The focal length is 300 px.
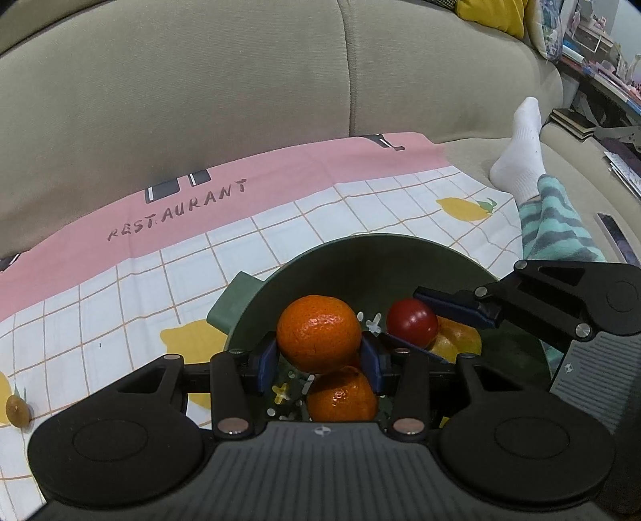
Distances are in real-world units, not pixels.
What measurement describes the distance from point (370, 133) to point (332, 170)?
0.508ft

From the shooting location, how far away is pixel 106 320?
20.0cm

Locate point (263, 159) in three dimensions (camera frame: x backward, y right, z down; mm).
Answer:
(-353, -74, -137)

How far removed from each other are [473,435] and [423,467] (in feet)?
0.05

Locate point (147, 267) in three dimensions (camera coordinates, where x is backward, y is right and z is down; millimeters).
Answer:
(-238, -159, 0)

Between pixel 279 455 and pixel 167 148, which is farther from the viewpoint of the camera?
pixel 167 148

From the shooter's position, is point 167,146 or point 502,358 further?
point 167,146

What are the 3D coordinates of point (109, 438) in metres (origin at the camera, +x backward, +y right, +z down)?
(-0.046, -0.047, 0.038)

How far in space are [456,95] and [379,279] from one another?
492 millimetres

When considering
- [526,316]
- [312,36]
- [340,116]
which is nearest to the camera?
[526,316]

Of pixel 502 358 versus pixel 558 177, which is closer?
pixel 502 358

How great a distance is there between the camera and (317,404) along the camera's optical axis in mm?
158

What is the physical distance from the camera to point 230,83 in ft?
1.00

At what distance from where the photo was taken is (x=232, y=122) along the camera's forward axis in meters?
0.34

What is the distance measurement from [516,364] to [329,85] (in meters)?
0.40

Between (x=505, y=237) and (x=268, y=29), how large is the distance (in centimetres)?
39.4

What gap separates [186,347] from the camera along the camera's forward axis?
0.653ft

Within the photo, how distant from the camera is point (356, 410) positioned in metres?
0.15

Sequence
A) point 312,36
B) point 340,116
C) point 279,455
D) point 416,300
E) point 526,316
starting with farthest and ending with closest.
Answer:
point 340,116, point 312,36, point 416,300, point 526,316, point 279,455

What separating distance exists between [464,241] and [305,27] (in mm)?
351

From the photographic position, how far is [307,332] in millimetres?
128

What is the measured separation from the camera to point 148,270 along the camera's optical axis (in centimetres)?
23.6

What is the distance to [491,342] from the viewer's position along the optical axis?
0.18 m
